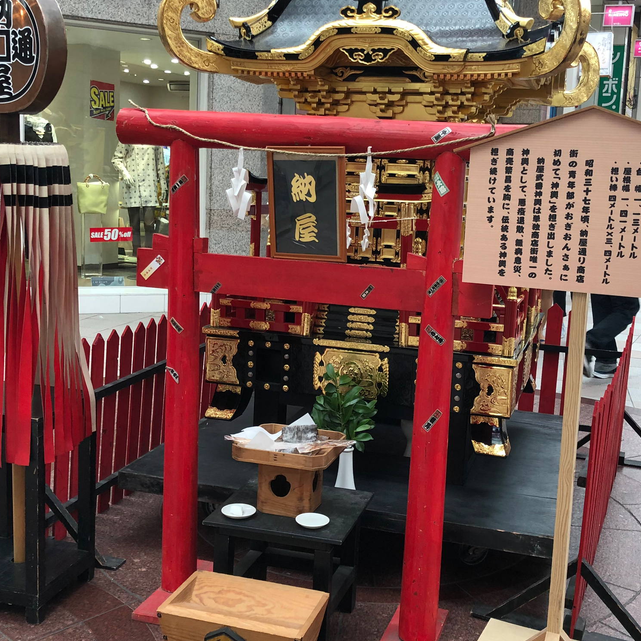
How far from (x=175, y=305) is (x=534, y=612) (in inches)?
86.5

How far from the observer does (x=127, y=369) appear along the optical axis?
474 centimetres

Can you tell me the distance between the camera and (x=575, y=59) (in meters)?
4.22

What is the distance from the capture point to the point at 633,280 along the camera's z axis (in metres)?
2.65

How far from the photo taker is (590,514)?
339 centimetres

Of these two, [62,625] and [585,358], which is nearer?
[62,625]

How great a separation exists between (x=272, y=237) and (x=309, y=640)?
62.9 inches

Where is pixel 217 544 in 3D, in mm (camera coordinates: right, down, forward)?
(-433, 943, 3356)

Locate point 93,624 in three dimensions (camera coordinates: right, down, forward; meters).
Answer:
(-0.97, 1.30, 3.42)

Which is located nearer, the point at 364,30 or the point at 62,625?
the point at 62,625

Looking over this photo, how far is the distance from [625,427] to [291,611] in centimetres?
478

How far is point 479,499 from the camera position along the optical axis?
4.10 metres

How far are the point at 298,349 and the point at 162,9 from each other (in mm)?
2093

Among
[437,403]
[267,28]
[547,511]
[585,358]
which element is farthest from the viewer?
[585,358]

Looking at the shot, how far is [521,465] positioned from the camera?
15.2ft

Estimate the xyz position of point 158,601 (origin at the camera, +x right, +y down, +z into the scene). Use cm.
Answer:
(-72, 126, 356)

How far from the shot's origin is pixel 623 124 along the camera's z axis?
2616 millimetres

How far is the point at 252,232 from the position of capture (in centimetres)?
477

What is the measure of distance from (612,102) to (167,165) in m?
10.2

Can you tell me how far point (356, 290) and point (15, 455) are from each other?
1572 millimetres

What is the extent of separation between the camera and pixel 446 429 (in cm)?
324

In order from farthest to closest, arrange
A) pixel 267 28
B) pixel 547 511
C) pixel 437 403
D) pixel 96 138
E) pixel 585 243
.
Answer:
pixel 96 138 → pixel 267 28 → pixel 547 511 → pixel 437 403 → pixel 585 243
